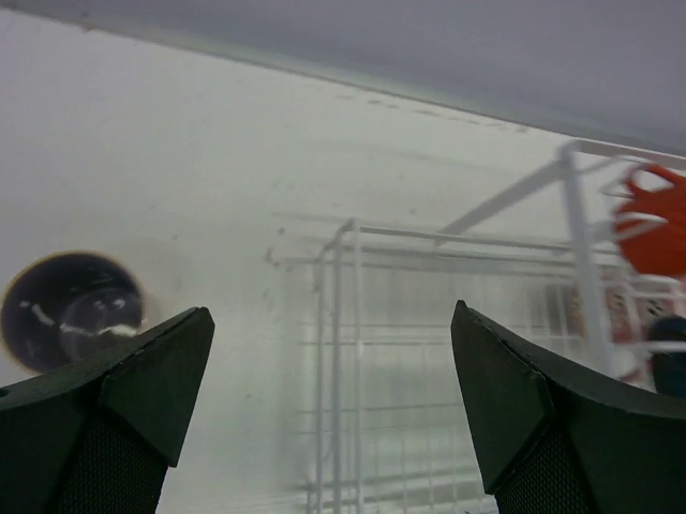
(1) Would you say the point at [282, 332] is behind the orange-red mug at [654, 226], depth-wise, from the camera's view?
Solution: Yep
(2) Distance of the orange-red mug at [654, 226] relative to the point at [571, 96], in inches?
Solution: Roughly 17.0 in
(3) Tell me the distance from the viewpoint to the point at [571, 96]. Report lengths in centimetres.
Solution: Roughly 61.1 cm
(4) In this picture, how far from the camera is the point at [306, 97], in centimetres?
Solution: Roughly 50.3 cm
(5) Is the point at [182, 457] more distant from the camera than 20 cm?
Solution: Yep
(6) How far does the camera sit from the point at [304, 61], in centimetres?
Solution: Roughly 52.3 cm
